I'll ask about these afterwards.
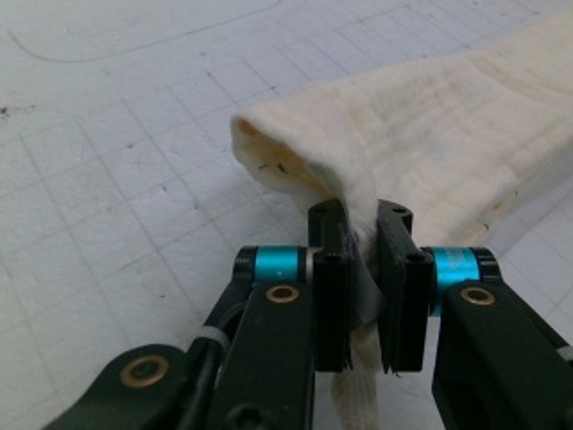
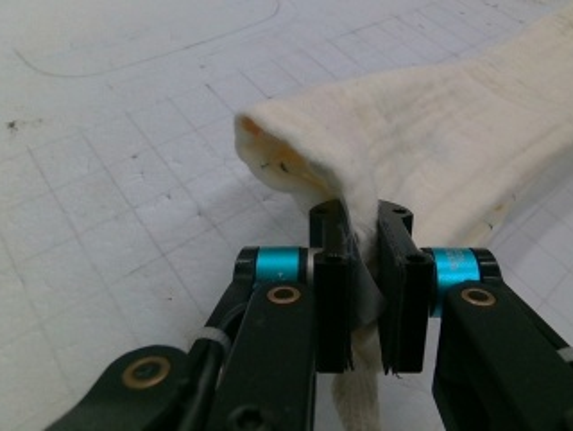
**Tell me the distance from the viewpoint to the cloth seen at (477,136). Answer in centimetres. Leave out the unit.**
17.0

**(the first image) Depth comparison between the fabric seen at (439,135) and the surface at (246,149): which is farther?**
fabric seen at (439,135)

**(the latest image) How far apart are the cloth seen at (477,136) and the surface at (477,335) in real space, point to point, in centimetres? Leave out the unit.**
13.5

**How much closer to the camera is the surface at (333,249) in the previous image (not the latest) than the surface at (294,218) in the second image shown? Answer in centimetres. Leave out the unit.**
6.6

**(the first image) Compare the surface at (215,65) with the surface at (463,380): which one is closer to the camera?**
surface at (463,380)

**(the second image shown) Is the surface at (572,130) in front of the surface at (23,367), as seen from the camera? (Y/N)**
N

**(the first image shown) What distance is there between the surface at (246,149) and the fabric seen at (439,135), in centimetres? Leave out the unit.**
8.9

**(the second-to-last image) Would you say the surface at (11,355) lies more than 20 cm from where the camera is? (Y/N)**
N

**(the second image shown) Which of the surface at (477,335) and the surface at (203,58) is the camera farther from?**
surface at (203,58)

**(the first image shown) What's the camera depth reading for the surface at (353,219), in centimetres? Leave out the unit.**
10.3

